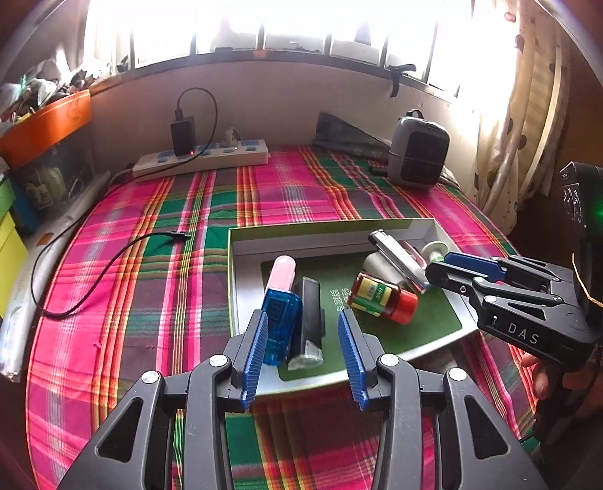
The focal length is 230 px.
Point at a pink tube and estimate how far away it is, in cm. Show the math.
Pixel: (282, 273)
Opposite edges: (271, 271), (294, 277)
Size in the image = √((294 − 271)² + (277 − 271)²) = 24 px
Physical size ≈ 1.9 cm
Distance from the camera = focal length × physical size ÷ size in the image = 230 × 1.9 ÷ 24 = 18.2 cm
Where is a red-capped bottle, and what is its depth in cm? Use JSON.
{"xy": [380, 298], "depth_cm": 17.5}
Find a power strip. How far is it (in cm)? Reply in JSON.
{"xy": [203, 160], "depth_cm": 35.4}
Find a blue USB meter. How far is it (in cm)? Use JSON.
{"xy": [280, 313], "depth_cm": 15.4}
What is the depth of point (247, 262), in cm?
22.4
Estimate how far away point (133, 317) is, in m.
0.166
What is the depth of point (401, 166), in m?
0.358
